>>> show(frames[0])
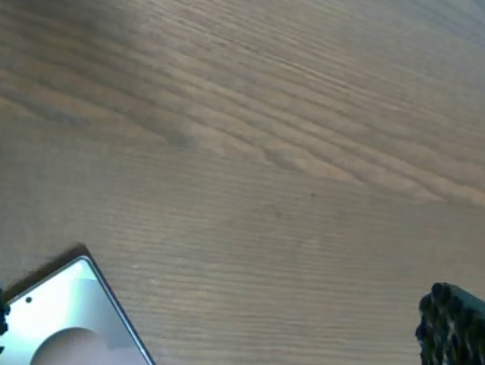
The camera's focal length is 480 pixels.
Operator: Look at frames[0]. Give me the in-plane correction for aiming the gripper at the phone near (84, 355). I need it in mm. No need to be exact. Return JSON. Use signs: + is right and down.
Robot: {"right_mm": -74, "down_mm": 160}
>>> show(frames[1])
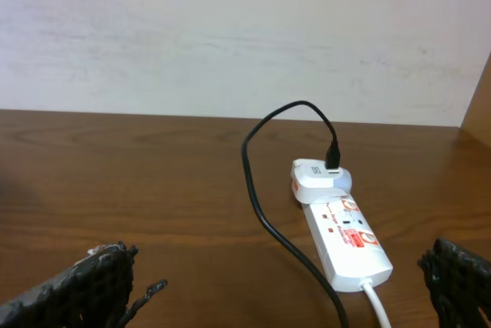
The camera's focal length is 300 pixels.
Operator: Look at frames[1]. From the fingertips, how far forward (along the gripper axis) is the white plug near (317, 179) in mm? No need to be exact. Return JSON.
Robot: {"result_mm": 238}
